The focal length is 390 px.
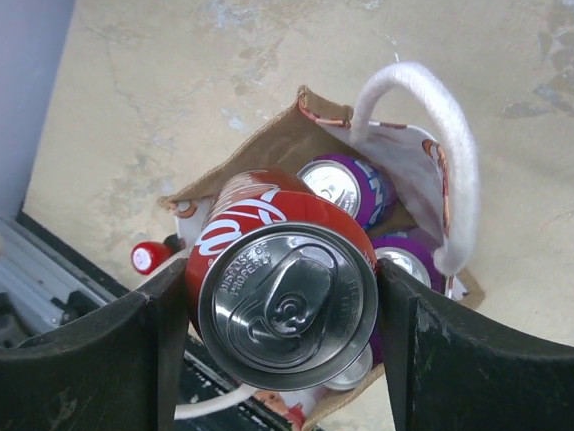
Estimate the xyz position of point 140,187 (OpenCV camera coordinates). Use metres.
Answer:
(-0.184, -0.035, 0.493)

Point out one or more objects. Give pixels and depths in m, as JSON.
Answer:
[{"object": "purple can", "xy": [346, 185], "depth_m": 0.273}, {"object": "free handle", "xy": [451, 150], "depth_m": 0.124}, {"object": "red cola can", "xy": [286, 291], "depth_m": 0.115}]

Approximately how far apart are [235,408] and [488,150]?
390 mm

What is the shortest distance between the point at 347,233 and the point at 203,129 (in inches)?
14.31

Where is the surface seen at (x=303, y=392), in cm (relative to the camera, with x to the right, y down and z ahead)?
(1.2, 12.7, 27.8)

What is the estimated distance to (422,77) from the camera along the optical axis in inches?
5.35

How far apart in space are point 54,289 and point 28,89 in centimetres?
28.3

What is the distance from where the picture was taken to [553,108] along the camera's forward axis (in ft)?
1.052

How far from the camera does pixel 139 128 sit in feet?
1.599

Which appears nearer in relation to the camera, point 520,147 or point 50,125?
point 520,147

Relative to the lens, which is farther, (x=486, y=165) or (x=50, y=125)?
(x=50, y=125)

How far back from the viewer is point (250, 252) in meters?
0.116

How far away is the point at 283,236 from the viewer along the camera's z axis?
0.116 meters

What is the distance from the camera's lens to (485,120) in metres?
0.341

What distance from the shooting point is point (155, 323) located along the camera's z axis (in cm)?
9.8

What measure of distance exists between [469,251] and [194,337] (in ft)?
1.341

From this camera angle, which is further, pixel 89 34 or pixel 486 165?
pixel 89 34

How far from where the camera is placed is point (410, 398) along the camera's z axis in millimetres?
96
